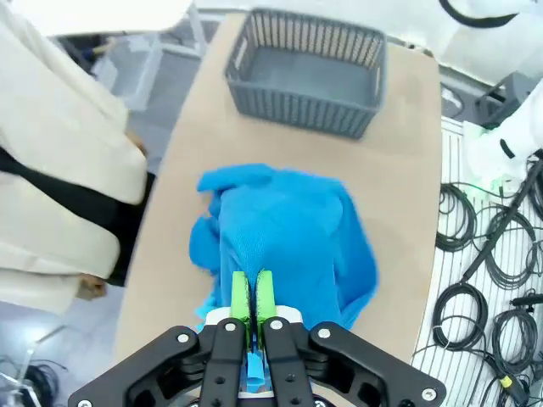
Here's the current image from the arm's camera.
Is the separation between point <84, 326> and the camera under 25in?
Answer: No
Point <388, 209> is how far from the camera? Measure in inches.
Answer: 23.4in
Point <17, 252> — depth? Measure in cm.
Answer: 41.8cm
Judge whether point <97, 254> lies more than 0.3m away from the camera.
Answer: Yes
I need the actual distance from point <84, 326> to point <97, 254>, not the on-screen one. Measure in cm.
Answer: 111.4cm
